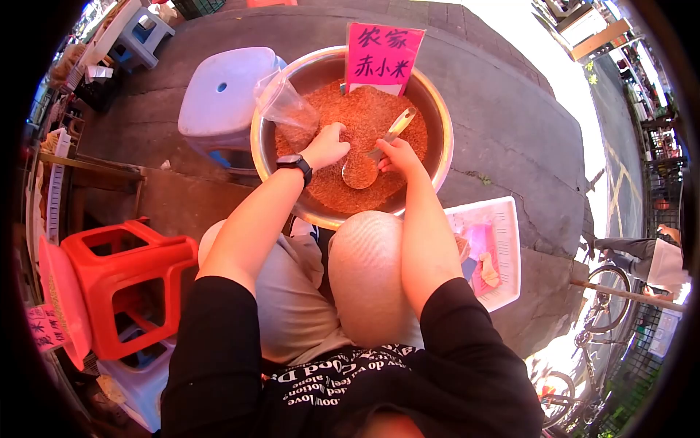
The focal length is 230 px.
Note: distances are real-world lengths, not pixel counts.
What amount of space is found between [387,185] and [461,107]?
686 millimetres

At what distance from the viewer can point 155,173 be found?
58.0 centimetres

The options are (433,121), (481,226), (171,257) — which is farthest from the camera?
(481,226)

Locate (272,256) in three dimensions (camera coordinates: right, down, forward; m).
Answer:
(-0.126, 0.055, 0.325)

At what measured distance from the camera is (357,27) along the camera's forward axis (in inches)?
11.60

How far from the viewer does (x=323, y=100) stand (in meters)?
0.475

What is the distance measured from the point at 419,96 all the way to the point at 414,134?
9.6 cm

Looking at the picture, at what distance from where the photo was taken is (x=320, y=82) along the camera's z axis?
0.508 meters

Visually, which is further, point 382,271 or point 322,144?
point 322,144

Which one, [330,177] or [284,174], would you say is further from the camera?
[330,177]

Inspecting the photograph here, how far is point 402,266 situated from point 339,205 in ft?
0.763

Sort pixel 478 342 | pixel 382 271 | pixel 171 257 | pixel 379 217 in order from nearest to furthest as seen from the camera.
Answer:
pixel 478 342, pixel 382 271, pixel 379 217, pixel 171 257

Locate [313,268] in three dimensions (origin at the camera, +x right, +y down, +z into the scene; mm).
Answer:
(-99, 112, 514)

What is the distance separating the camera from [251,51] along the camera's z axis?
0.402 m

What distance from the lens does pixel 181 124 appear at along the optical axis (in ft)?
1.282

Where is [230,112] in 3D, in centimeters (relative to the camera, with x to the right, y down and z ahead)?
(-28.2, -24.2, 40.6)

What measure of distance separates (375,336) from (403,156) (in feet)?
1.059

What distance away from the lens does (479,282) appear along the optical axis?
2.260 ft

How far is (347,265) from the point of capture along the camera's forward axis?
0.948ft

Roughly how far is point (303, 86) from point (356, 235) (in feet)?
1.444

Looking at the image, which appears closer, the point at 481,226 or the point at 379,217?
the point at 379,217

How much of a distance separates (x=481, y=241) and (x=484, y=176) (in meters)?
0.367

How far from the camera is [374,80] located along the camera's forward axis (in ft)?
1.379
